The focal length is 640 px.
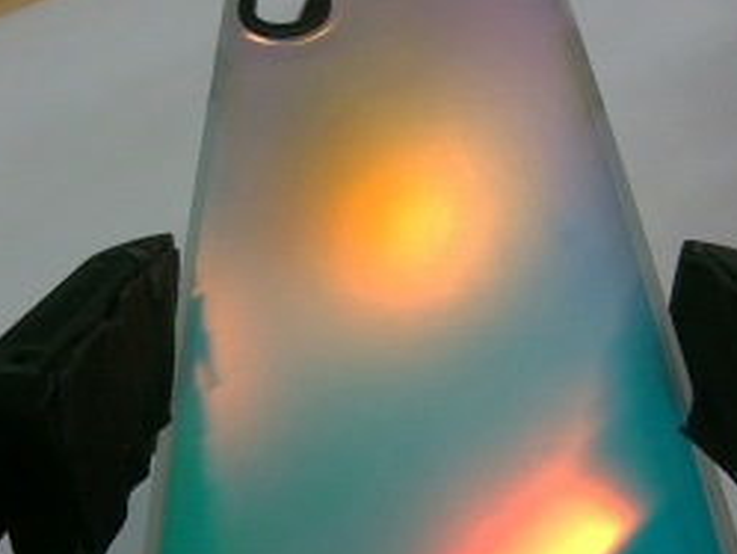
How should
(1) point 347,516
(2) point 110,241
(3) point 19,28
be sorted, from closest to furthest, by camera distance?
(1) point 347,516
(2) point 110,241
(3) point 19,28

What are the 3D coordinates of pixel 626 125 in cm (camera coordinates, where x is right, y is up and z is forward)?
(11.1, 6.5, 27.5)

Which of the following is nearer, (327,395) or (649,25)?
(327,395)

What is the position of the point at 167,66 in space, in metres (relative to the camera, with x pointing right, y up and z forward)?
(-0.103, 0.108, 0.325)

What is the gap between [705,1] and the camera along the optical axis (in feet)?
1.025

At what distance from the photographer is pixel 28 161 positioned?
0.298m

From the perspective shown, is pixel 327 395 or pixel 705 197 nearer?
pixel 327 395

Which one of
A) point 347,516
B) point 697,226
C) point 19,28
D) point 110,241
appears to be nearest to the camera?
point 347,516

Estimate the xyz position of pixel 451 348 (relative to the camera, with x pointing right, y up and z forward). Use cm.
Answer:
(1.1, -0.9, 8.6)

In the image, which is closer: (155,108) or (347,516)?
(347,516)

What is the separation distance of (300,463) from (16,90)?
12.83 inches

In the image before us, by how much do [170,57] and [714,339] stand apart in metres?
0.315

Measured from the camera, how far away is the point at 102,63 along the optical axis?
1.087ft

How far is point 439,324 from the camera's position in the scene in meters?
0.088

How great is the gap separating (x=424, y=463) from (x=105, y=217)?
23.6 cm

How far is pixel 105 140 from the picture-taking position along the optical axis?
30.1 centimetres

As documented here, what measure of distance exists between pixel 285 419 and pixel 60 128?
0.281 metres

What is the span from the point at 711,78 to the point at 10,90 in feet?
1.123

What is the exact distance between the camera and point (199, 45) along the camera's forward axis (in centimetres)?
33.2

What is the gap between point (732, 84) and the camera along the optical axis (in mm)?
282

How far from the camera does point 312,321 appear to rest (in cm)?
8.8

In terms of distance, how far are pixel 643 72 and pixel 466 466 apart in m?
0.268

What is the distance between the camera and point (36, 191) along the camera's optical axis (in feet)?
0.941
